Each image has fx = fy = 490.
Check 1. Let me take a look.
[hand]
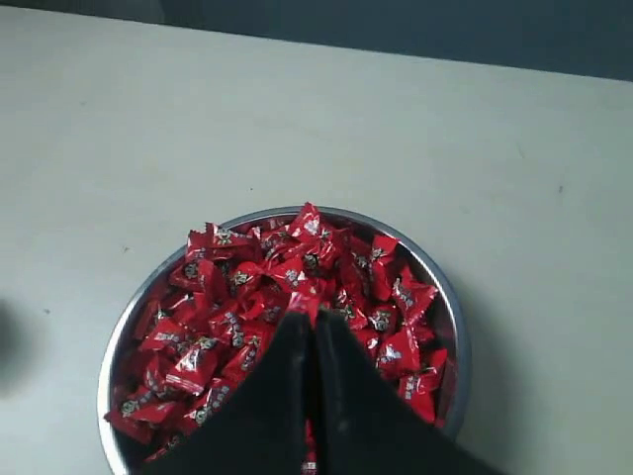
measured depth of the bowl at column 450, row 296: 31.6cm
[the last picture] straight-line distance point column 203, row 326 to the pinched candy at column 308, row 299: 7.4cm
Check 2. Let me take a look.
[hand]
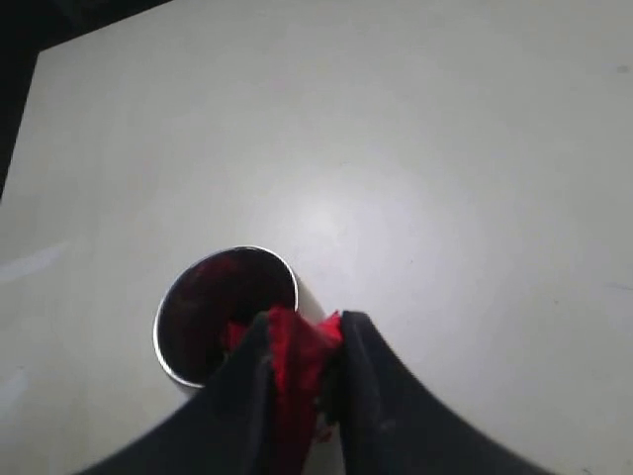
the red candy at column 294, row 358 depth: 9.3cm
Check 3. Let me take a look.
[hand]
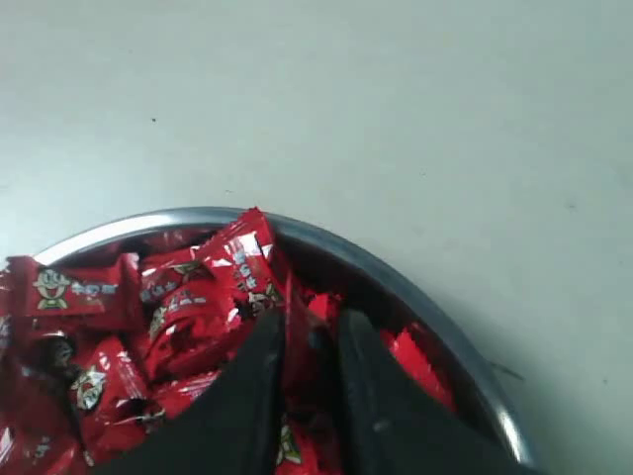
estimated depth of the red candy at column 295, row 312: 10.6cm
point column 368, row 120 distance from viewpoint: 23.0cm
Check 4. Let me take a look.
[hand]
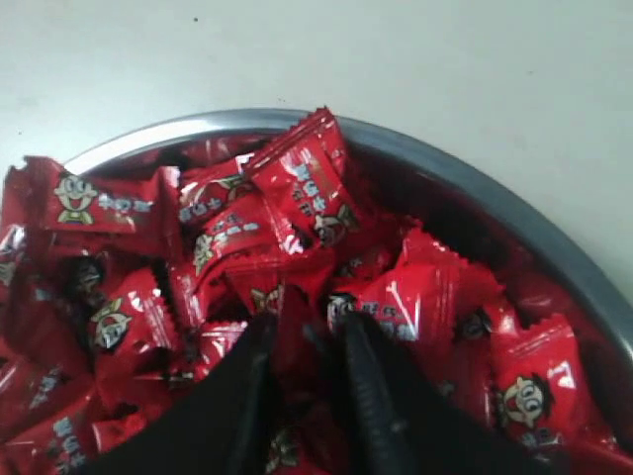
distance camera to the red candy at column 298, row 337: 11.0cm
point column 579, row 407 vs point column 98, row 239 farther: Point column 98, row 239
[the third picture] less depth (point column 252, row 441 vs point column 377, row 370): Point column 252, row 441
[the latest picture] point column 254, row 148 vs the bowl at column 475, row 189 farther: Point column 254, row 148
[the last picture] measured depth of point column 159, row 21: 21.5cm
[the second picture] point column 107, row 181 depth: 42.0cm
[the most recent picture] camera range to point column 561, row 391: 11.4cm
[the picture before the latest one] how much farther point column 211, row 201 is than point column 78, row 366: 4.9cm
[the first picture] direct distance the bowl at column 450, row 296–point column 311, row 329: 23.1cm
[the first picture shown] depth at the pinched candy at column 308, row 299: 33.2cm
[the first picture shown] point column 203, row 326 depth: 33.2cm
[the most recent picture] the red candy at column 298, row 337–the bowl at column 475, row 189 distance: 5.8cm
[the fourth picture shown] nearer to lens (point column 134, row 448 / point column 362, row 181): Point column 134, row 448
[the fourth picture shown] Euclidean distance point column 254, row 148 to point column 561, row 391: 10.5cm
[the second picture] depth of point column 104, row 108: 50.4cm
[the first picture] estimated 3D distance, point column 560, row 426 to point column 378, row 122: 32.4cm
